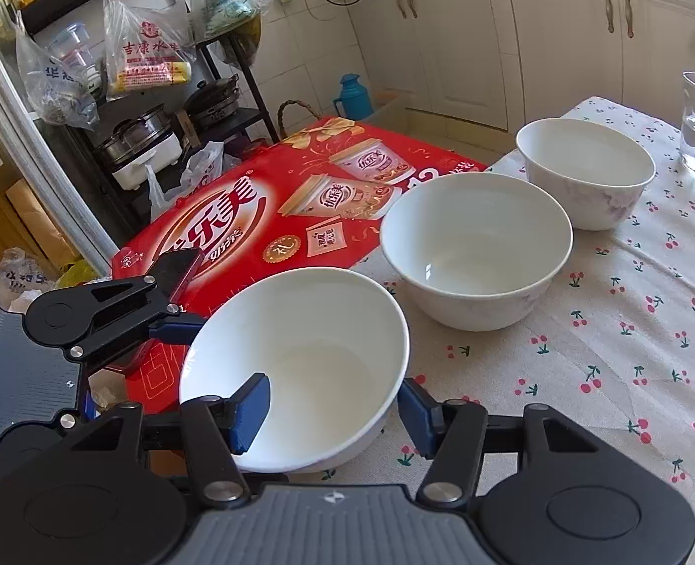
Find the depth of point 216,200. [centimetres] Answer: Point 216,200 sits about 47.3 cm away.
In this picture, how far from the camera is point 83,143 (centimetres)? Answer: 98.7 cm.
From where the camera stands, is point 521,172 or point 481,117 closer? Answer: Pretty sure it's point 521,172.
